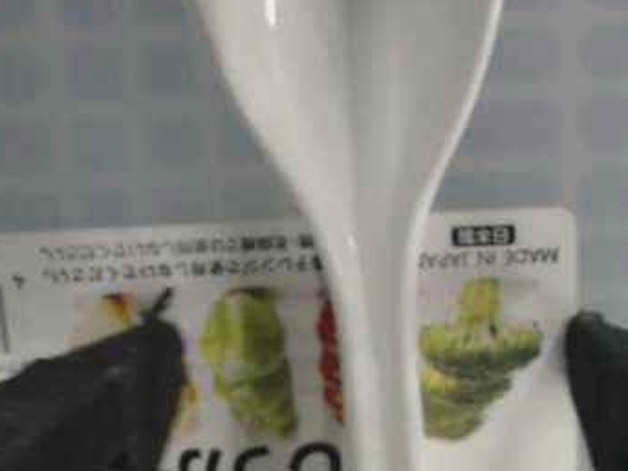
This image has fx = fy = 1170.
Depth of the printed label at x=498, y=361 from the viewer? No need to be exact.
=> 169 mm
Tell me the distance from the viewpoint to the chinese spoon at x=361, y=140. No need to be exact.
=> 154 mm
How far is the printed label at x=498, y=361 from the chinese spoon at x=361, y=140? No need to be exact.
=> 40 mm
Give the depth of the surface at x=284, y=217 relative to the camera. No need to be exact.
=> 166 mm
